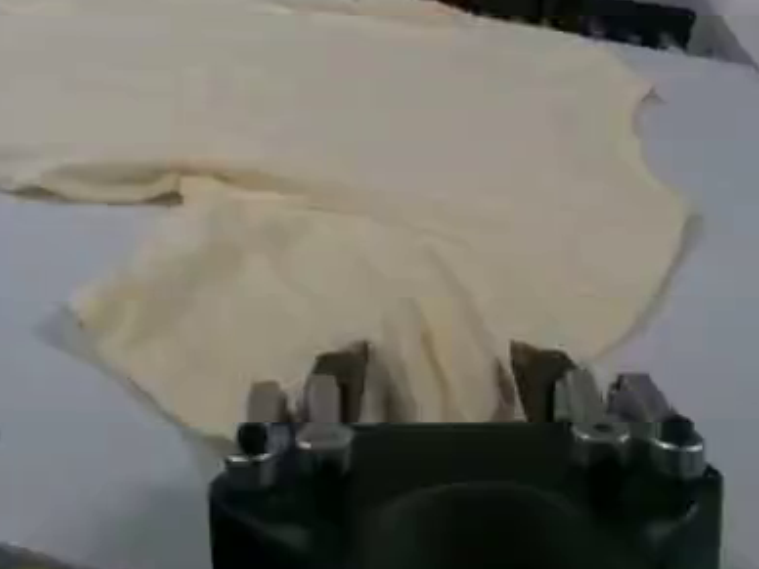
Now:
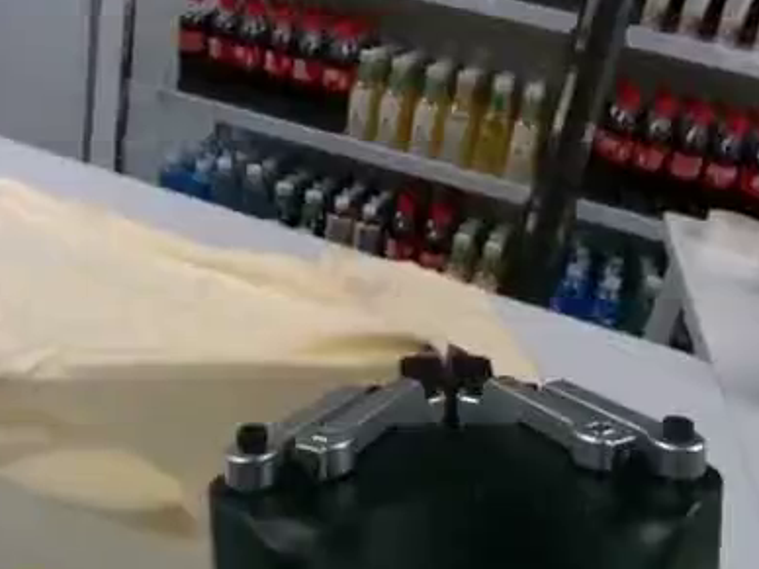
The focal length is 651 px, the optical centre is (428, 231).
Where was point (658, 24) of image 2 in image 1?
out of view
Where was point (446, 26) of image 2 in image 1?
out of view
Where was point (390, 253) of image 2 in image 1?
hidden
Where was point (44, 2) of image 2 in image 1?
out of view
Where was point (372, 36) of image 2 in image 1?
out of view
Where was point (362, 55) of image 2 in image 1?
out of view
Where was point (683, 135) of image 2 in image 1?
out of view
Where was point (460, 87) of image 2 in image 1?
out of view
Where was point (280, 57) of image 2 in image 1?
out of view
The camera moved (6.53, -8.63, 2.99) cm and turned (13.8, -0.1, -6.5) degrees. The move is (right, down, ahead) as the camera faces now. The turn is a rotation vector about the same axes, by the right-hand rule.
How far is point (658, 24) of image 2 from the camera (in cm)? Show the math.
In image 1: out of view, so can't triangulate
Estimated depth ≈ 126.6 cm
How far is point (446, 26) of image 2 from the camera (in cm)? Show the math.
In image 1: out of view, so can't triangulate
Estimated depth ≈ 163.6 cm
